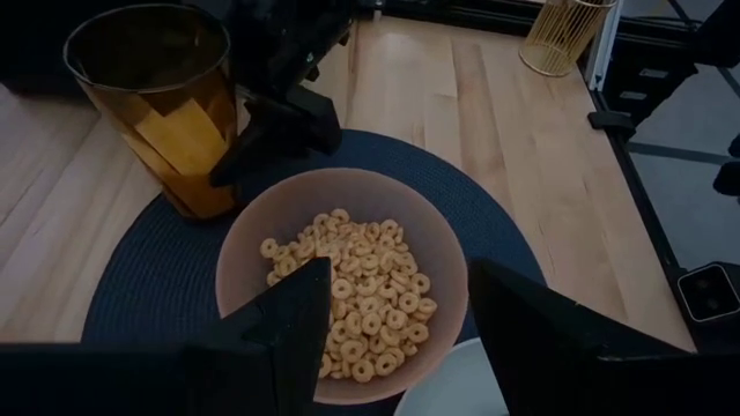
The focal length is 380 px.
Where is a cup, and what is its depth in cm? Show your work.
Pixel: (147, 51)
Edges: (125, 140), (228, 60)
Size in pixels = √((228 - 125)² + (140 - 60)²) = 130 px
Actual size ≈ 8.4 cm
Distance from the camera = focal length × actual size / size in pixels = 380 × 8.4 / 130 = 24.6 cm
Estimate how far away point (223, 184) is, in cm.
28.8
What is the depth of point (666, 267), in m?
0.37
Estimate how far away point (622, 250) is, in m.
0.38
